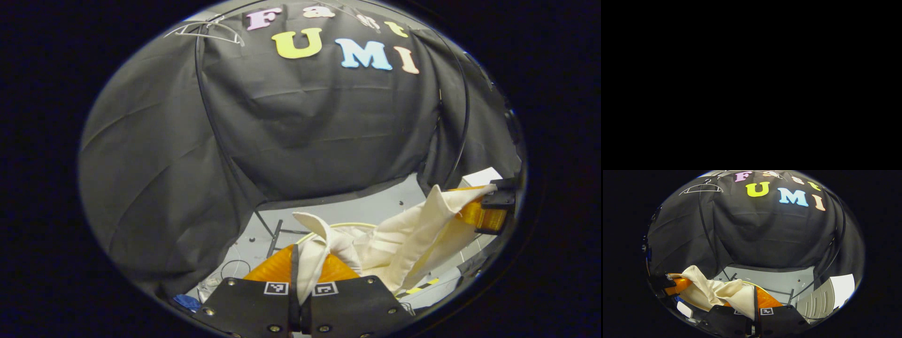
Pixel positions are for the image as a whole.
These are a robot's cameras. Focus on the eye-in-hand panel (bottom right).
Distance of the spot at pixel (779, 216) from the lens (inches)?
22.5 inches
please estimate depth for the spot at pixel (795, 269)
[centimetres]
94.2 centimetres
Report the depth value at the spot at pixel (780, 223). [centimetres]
62.4 centimetres
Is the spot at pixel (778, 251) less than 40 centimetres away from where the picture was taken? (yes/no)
no
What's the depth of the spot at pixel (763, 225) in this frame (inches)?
26.2 inches
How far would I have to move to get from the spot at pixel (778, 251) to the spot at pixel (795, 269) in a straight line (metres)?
0.452 metres
